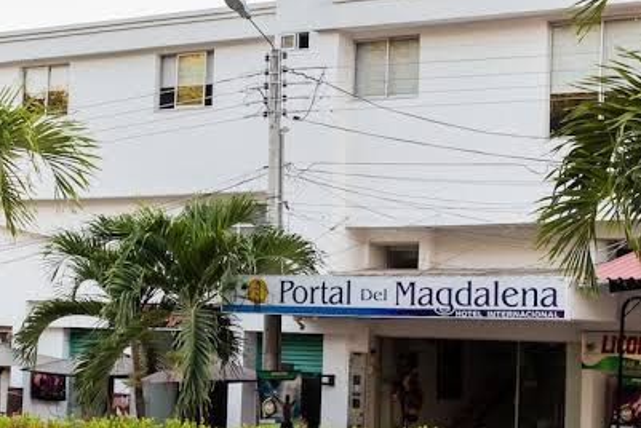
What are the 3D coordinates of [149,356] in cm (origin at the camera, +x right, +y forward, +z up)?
(-211, 1587, -177)

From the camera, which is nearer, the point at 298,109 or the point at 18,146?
the point at 18,146

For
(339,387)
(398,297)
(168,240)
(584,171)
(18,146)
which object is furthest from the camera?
(339,387)

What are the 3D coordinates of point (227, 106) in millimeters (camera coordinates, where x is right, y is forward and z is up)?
(-1812, 25276, 2109)

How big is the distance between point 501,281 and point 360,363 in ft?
19.2

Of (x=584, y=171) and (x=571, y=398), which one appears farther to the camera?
(x=571, y=398)

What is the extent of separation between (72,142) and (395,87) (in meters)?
12.4

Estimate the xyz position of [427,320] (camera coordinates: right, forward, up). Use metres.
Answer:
(1.84, 22.46, -1.83)

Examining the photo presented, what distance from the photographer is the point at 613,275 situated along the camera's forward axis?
657 inches

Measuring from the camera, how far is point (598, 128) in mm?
9043

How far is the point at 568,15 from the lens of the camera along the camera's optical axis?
856 inches

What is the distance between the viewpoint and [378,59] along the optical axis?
2412 cm

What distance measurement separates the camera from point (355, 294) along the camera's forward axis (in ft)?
62.5

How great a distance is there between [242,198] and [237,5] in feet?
19.1

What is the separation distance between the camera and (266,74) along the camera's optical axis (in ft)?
75.2

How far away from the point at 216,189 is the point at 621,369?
9475mm

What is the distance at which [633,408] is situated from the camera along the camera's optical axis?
2060 cm

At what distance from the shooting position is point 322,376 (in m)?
23.3

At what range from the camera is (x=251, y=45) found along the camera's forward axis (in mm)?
25112

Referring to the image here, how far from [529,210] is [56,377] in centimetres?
1052

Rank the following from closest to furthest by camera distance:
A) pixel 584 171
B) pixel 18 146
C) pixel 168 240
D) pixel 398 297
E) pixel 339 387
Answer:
pixel 584 171
pixel 18 146
pixel 168 240
pixel 398 297
pixel 339 387

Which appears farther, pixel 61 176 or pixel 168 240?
pixel 168 240

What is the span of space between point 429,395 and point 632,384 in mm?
4811
